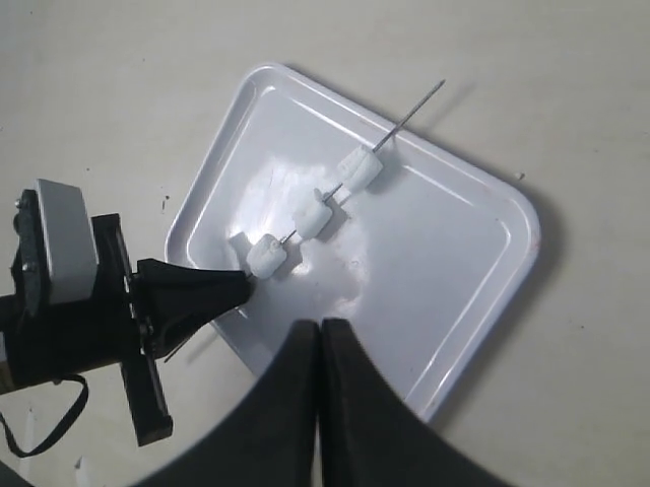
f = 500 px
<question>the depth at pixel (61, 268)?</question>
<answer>9.8 in from the camera.</answer>
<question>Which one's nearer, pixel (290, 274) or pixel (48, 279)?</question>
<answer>Pretty sure it's pixel (48, 279).</answer>
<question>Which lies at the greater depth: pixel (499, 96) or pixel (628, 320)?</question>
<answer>Pixel (499, 96) is more distant.</answer>
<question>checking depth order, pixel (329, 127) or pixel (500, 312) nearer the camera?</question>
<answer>Pixel (500, 312).</answer>
